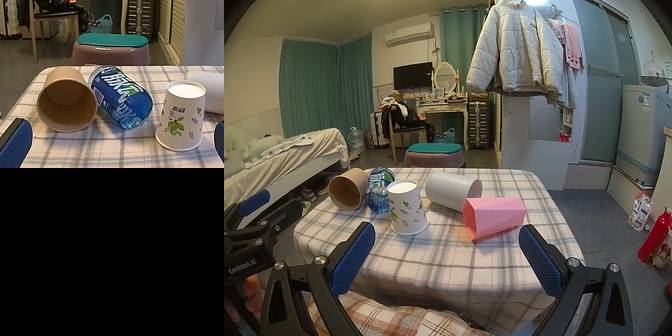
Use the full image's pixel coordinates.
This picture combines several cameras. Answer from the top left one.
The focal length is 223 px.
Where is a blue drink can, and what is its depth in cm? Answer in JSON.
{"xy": [121, 96], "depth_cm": 30.4}
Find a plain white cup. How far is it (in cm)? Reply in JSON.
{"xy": [217, 92], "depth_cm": 33.3}
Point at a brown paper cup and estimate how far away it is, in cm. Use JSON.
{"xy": [67, 99], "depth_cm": 37.9}
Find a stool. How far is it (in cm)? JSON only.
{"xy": [111, 49], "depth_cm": 87.3}
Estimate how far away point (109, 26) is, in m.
2.185
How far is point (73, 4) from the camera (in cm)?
189.5
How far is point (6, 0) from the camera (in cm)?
245.7
